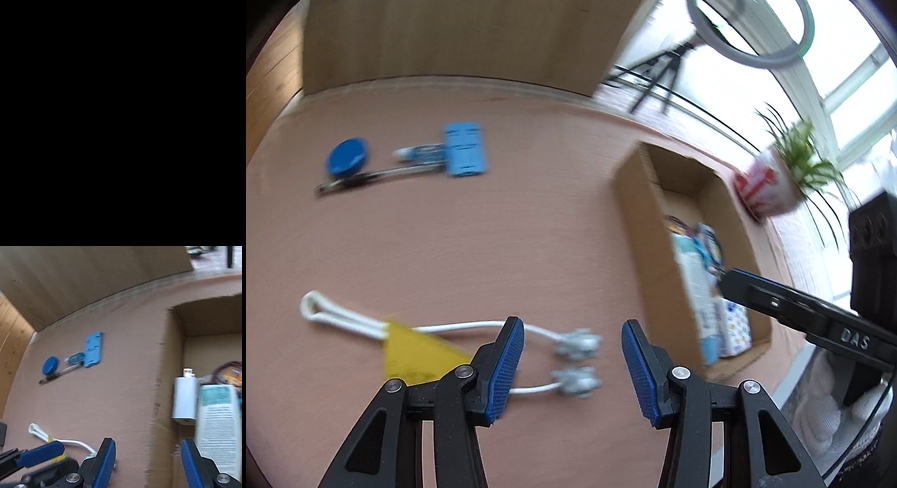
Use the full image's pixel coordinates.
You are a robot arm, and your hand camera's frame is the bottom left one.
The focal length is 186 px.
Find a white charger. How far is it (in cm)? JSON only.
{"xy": [186, 399], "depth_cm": 19.2}
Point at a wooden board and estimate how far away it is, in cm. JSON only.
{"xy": [87, 247], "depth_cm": 31.0}
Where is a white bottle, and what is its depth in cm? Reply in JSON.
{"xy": [220, 427], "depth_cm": 16.7}
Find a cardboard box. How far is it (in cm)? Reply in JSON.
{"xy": [165, 397], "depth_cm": 19.0}
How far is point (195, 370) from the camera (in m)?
0.236
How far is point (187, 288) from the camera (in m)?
0.315
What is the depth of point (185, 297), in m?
0.306
